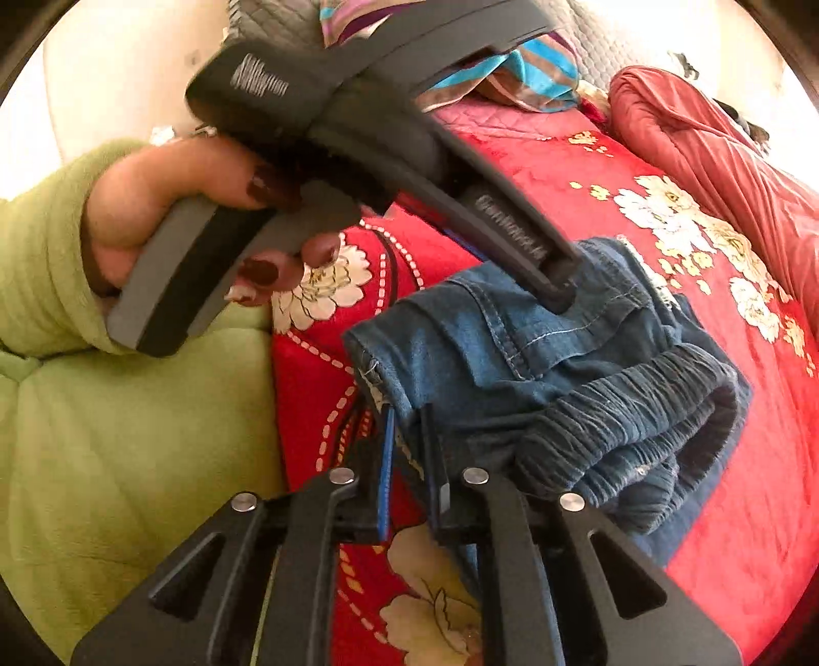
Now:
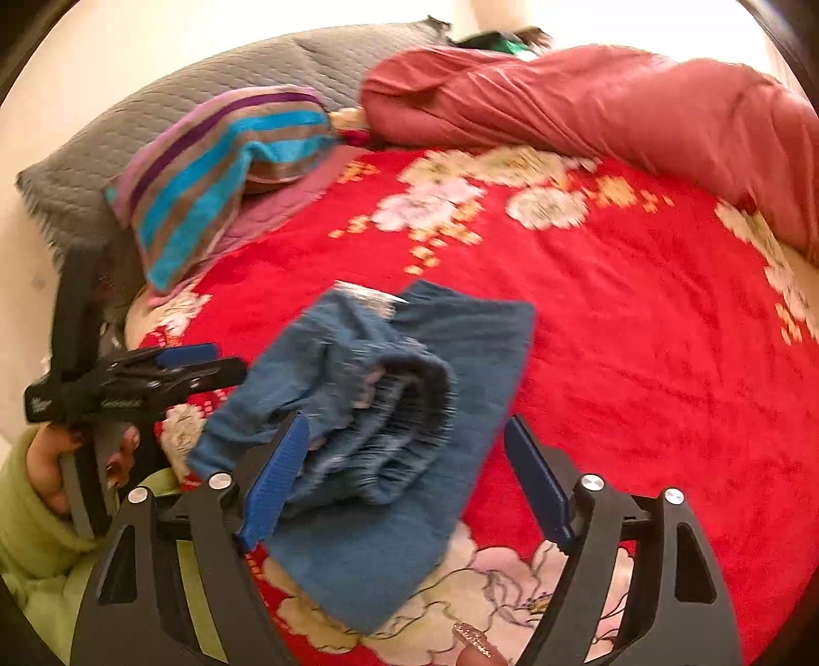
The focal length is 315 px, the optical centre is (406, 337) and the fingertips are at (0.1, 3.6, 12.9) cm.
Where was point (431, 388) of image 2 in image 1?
[710, 427]
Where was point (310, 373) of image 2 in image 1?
[599, 327]
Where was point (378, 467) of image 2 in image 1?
[671, 494]
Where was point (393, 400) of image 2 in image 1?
[700, 427]
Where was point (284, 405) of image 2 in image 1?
[574, 358]
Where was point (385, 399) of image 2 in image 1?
[697, 422]
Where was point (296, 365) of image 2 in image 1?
[579, 306]
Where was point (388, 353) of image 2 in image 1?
[726, 377]
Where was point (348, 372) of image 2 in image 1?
[693, 376]
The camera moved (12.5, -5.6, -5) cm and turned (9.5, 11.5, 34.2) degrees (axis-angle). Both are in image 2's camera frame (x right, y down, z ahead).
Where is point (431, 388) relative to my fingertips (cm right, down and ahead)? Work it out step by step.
In image 1: (710, 427)
Lens distortion: too large to triangulate
Estimated depth ≈ 17.2 cm
Right of the camera = (x - centre x) × depth / focal length = (431 - 406) × 17.2 / 315 = 1.4 cm
Down from the camera = (y - centre y) × depth / focal length = (388 - 337) × 17.2 / 315 = 2.8 cm
From the fingertips = (right, down, depth) - fingertips = (1.4, 2.8, 17.2) - (0.1, 3.6, 12.9) = (1.3, -0.8, 4.3) cm
Would closing now pinch that exact spot? no
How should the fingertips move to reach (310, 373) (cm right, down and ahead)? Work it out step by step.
In image 1: (599, 327)
Lens distortion: too large to triangulate
Estimated depth ≈ 20.4 cm
Right of the camera ≈ -6.4 cm
Down from the camera ≈ 2.5 cm
From the fingertips = (right, down, depth) - fingertips = (-6.4, 2.5, 20.4) - (0.1, 3.6, 12.9) = (-6.5, -1.1, 7.5) cm
Would closing now pinch that exact spot? no
